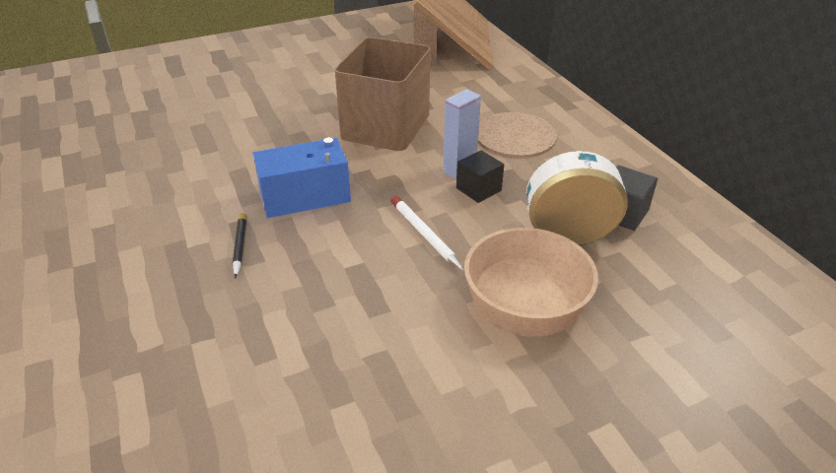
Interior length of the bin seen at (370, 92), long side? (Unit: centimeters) 9.0
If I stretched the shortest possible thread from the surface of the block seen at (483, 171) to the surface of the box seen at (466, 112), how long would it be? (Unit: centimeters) 1.1
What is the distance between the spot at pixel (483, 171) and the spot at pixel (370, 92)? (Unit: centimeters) 15.3
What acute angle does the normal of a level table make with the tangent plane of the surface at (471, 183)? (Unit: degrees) 0
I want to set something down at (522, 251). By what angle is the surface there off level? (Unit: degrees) 74
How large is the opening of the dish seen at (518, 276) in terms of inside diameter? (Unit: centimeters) 10.0
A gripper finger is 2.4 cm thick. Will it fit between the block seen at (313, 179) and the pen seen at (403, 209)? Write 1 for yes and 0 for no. 1
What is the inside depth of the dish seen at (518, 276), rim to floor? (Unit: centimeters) 2.6
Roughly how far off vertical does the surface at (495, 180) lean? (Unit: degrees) 0
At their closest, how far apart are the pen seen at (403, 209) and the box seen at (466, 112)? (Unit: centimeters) 6.8
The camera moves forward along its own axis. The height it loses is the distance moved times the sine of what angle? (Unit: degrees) 40
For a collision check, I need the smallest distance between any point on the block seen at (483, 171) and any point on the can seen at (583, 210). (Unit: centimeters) 5.2
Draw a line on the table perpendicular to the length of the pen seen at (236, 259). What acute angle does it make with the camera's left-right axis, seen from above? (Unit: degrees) 7
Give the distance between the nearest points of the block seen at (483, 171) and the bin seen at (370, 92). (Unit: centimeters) 8.9
